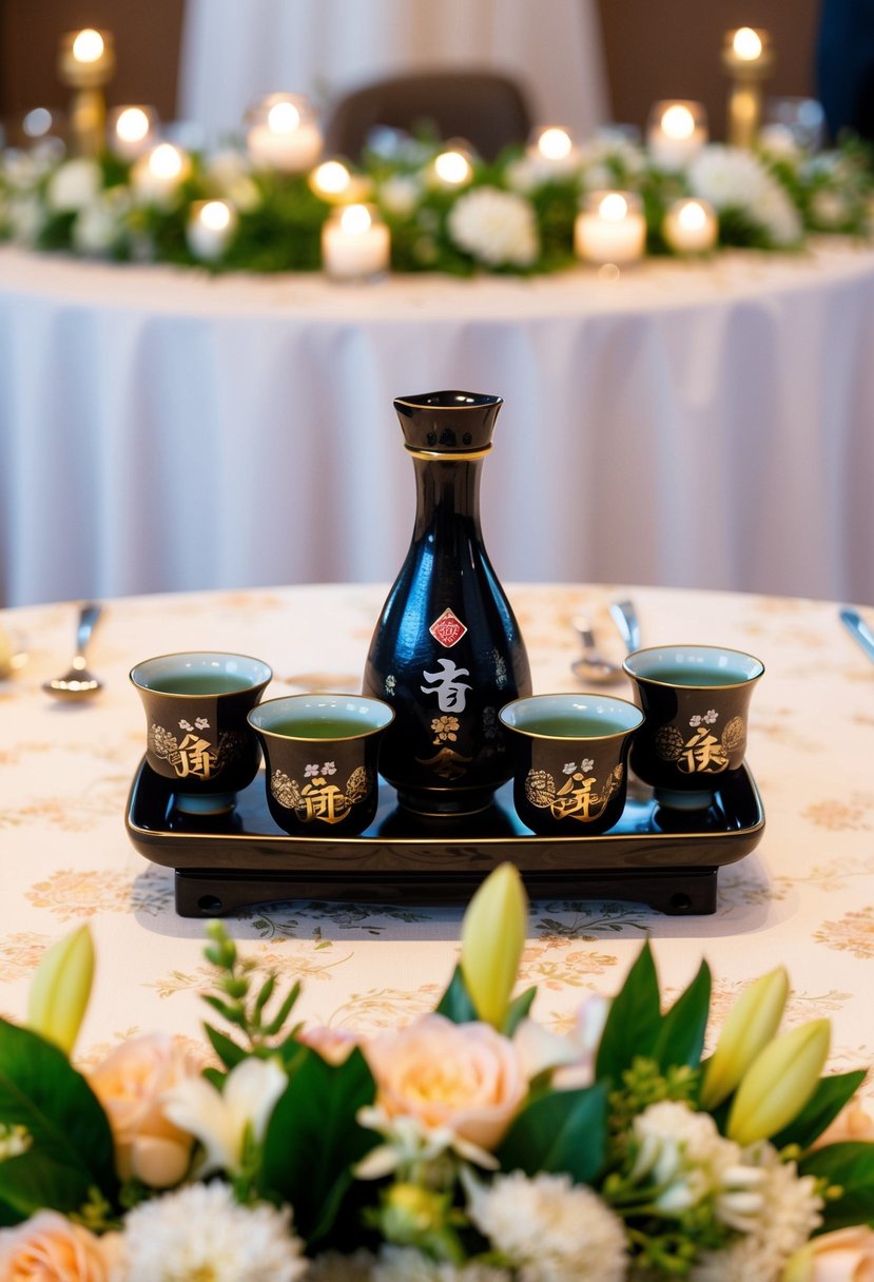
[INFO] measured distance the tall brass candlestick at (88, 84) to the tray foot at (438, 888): 1.720 meters
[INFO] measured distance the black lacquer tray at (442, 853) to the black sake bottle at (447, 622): 0.102 meters
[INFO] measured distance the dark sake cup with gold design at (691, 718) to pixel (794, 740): 0.197 meters
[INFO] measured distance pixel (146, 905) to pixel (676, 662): 0.267 meters
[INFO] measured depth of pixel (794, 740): 1.241 meters
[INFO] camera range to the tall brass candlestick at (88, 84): 2.576 meters
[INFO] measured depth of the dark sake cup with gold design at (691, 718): 1.058 meters
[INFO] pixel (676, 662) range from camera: 1.118 meters
